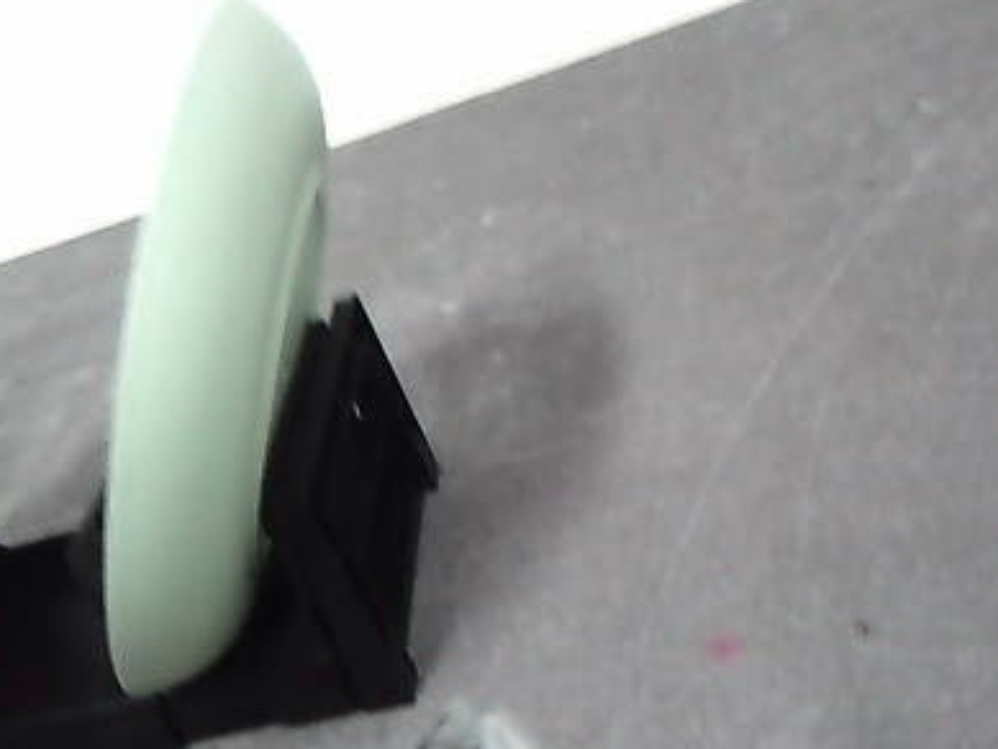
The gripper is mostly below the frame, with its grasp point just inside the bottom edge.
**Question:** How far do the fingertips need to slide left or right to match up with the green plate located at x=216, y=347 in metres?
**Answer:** 0.058 to the left

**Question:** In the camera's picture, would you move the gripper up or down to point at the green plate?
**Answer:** up

